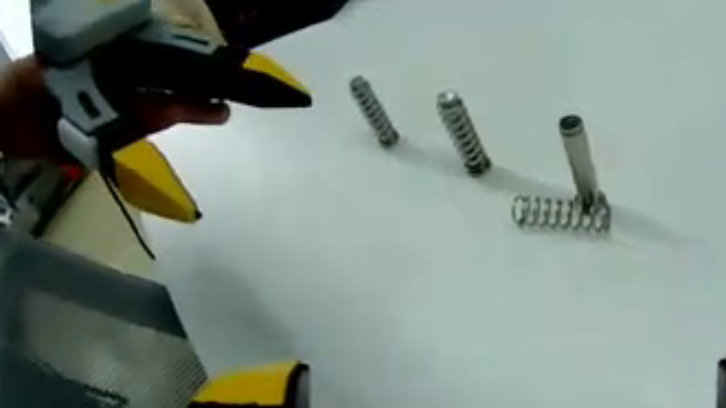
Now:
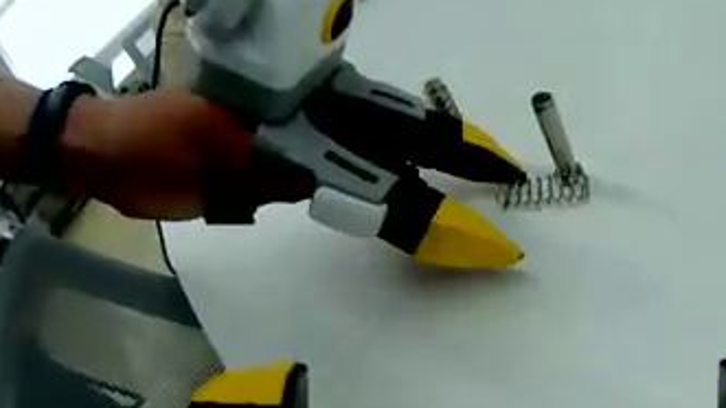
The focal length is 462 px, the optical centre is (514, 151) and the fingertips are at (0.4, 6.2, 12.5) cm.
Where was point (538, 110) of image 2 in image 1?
[566, 134]
